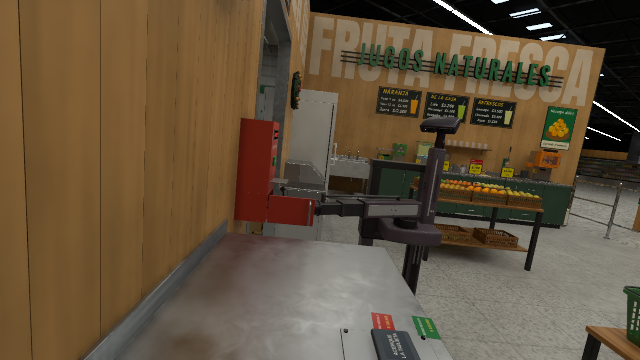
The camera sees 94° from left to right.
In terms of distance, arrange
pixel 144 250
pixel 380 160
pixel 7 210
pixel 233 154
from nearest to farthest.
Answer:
1. pixel 7 210
2. pixel 144 250
3. pixel 233 154
4. pixel 380 160

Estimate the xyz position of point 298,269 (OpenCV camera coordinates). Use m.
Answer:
(-0.073, 0.302, 1.017)

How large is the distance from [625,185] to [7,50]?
33646mm

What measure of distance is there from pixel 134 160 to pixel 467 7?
61.066 feet

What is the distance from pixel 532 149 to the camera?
6.436 m

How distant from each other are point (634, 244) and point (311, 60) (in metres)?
6.950

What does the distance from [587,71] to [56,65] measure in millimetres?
8508

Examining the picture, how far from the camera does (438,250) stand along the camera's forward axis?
13.206ft

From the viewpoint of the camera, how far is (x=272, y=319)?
0.735 meters

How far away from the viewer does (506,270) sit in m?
3.594

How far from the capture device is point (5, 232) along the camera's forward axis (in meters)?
0.345

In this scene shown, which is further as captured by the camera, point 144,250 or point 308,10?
point 308,10

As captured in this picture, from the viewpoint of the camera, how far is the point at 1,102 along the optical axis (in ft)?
1.069

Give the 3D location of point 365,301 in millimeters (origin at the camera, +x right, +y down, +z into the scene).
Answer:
(130, 348, 864)

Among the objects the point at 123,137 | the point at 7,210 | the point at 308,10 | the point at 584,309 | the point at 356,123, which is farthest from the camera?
the point at 356,123

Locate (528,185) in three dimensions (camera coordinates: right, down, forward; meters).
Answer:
(4.051, 0.107, 5.857)

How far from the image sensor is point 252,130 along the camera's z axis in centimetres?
137.5

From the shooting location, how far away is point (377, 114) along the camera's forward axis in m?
6.266

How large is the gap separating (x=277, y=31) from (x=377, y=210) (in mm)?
2029

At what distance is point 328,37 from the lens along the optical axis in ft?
19.743

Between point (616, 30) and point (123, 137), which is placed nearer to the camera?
point (123, 137)

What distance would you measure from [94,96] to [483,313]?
302.4 centimetres

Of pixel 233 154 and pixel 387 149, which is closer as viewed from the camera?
pixel 233 154
